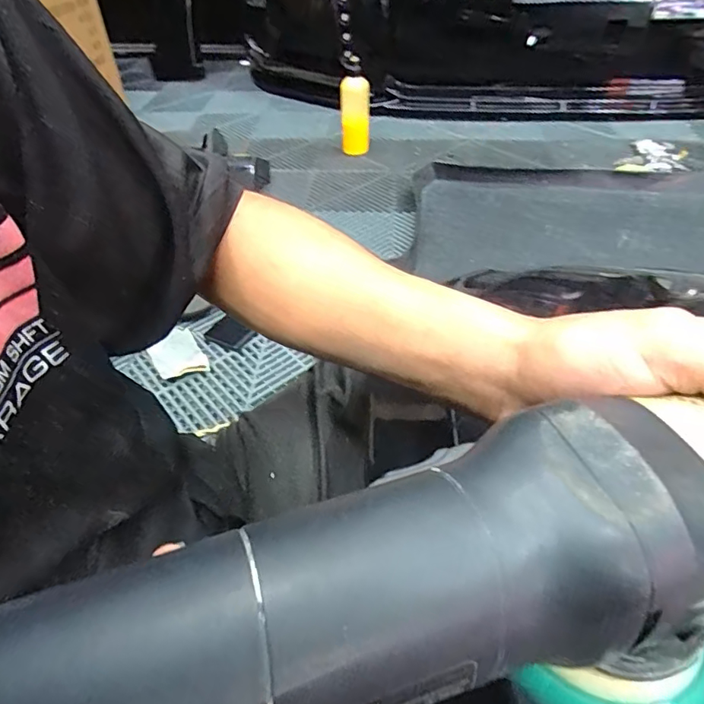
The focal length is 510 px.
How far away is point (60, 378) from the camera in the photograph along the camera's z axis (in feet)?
0.850

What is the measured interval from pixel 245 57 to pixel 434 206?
103.4 cm

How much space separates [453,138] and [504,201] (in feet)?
1.244

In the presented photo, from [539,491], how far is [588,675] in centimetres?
12.3

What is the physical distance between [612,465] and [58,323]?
24.5 cm

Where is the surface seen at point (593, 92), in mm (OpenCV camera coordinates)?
(630, -677, 1321)

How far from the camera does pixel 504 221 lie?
3.357ft

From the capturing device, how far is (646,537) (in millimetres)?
125

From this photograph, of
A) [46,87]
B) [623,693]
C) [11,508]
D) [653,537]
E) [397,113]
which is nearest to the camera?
[653,537]

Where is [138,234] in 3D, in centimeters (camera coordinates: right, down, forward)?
(-11.4, -6.3, 27.2)

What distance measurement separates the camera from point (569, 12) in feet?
4.904

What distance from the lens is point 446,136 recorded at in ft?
4.472

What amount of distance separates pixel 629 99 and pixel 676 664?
1538 mm

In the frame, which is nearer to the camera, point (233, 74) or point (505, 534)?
point (505, 534)

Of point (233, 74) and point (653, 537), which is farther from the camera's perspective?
point (233, 74)

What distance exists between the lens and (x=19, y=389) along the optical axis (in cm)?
23.6

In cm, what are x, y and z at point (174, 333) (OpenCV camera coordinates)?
(-27.7, -2.9, 78.9)

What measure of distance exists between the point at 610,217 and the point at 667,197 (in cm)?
11.7

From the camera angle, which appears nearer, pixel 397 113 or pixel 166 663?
pixel 166 663

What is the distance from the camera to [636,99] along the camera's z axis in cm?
135.0

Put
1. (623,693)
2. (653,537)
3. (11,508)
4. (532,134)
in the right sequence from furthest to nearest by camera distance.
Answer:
(532,134) → (11,508) → (623,693) → (653,537)

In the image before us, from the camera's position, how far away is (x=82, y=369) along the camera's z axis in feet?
0.877

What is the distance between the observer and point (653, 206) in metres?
1.066
